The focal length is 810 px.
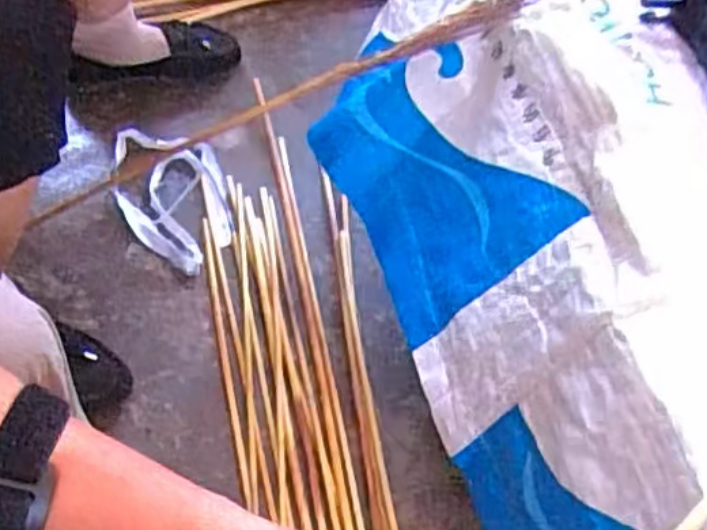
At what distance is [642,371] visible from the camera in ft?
1.67

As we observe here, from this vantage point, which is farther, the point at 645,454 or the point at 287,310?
the point at 287,310

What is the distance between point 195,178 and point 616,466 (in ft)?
2.00

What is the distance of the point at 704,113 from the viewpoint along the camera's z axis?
637 millimetres

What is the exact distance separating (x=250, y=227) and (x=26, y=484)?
665 millimetres

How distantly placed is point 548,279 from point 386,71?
260 mm

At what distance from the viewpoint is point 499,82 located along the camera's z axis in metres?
0.71

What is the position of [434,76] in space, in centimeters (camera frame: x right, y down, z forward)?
(6.2, -15.6, 74.5)

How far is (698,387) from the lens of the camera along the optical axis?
49.6 cm

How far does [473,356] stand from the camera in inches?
25.90

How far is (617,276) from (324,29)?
28.48 inches

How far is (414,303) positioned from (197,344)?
9.37 inches

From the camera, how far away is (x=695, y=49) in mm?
670

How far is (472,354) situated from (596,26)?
26.0 centimetres

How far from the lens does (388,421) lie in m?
0.82

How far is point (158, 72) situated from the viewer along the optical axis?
1.02m

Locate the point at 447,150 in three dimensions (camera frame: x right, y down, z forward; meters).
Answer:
(0.074, -0.093, 0.733)

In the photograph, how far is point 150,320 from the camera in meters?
0.84

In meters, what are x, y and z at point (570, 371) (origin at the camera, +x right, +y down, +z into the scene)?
(0.138, 0.074, 0.562)
